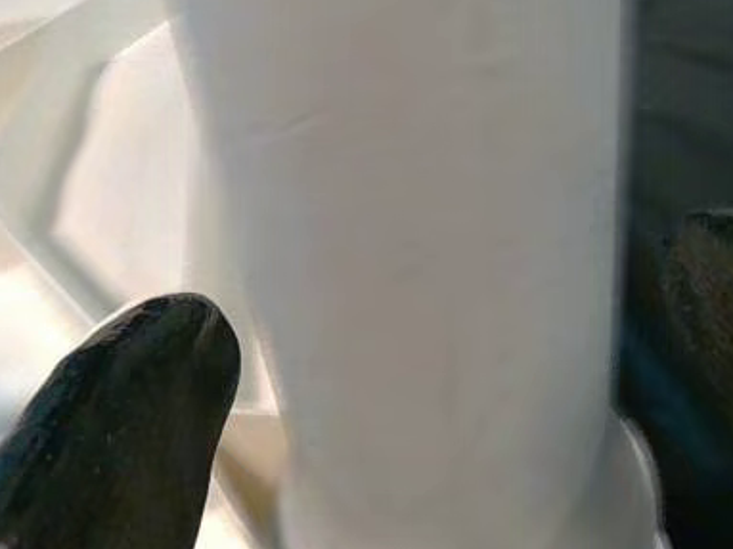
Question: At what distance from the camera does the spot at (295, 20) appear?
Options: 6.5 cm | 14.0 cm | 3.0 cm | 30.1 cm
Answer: 6.5 cm

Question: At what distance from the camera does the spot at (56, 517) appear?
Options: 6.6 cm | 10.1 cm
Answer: 6.6 cm

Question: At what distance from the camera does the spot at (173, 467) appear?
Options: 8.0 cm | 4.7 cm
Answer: 8.0 cm

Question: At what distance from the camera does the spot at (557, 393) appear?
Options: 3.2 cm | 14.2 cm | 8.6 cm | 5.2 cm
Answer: 8.6 cm

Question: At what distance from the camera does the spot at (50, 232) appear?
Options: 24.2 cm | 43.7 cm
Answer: 24.2 cm

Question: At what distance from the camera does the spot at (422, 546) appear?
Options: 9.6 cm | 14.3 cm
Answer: 9.6 cm

